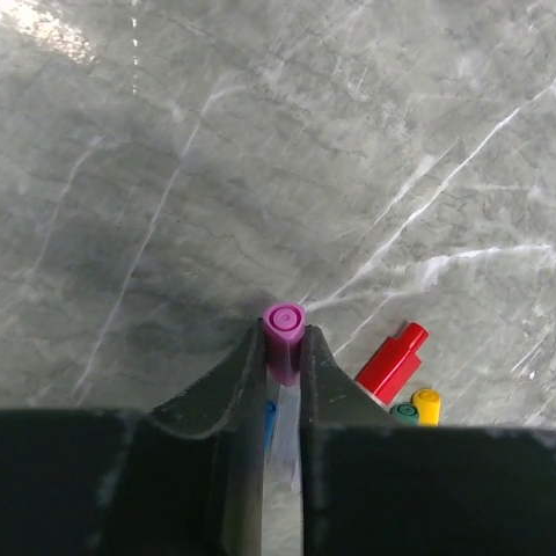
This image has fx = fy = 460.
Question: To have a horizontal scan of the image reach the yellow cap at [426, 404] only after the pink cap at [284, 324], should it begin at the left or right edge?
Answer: left

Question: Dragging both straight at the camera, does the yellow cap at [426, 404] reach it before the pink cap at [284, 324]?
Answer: no

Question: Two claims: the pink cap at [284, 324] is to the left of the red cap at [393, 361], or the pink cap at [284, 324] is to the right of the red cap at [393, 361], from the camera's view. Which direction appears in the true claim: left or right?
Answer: left

